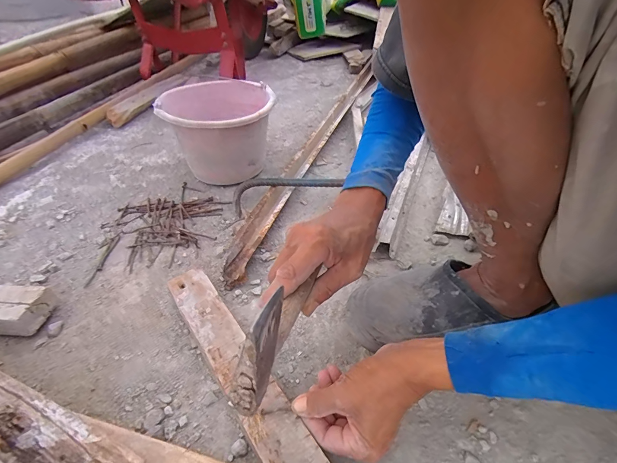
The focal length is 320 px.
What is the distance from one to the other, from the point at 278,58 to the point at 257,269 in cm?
122.9

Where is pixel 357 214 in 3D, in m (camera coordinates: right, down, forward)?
(0.050, -0.018, 0.329)

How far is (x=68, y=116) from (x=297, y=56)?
945 mm

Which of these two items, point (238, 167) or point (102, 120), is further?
point (102, 120)

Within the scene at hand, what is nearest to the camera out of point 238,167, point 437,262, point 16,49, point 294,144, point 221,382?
point 221,382

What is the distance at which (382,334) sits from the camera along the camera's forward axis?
0.376 metres

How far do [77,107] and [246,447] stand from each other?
42.85 inches

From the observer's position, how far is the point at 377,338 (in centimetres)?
37.3

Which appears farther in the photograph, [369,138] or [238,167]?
[238,167]

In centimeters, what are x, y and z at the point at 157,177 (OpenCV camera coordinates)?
(-34.1, -12.2, 72.3)

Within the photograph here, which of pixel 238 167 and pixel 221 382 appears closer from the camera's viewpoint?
pixel 221 382

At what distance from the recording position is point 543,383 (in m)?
0.238

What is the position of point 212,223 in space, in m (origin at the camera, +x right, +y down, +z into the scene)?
(-0.179, -0.016, 0.600)

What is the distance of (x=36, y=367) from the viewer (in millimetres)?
411

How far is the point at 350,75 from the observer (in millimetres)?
1253

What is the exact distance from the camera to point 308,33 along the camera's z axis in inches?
55.79

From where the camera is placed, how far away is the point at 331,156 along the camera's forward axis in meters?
0.777

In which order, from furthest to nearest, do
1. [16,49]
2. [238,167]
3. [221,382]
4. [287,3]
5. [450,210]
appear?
[287,3]
[16,49]
[238,167]
[450,210]
[221,382]

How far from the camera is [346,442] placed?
293mm

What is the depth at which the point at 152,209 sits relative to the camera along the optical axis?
0.631m

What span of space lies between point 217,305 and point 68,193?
50.9 cm

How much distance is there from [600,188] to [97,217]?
73.0 cm

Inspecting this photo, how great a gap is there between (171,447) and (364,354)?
0.748 ft
